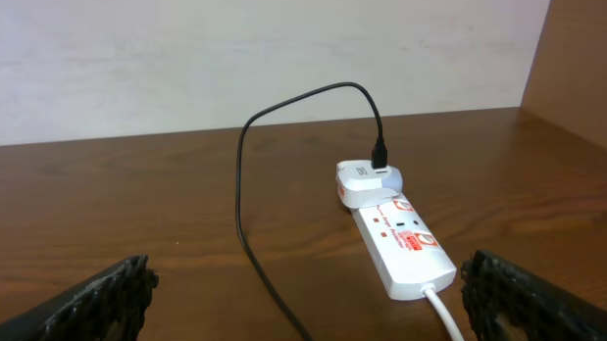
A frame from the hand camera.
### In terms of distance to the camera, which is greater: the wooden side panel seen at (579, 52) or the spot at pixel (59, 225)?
wooden side panel seen at (579, 52)

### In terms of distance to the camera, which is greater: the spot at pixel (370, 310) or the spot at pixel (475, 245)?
spot at pixel (475, 245)

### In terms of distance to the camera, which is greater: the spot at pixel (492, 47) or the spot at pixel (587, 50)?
spot at pixel (492, 47)

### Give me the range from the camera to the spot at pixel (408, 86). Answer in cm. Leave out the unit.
62.2

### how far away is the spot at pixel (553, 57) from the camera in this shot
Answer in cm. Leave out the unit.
58.2

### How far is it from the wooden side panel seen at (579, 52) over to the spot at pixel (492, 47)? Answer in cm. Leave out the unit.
13.0

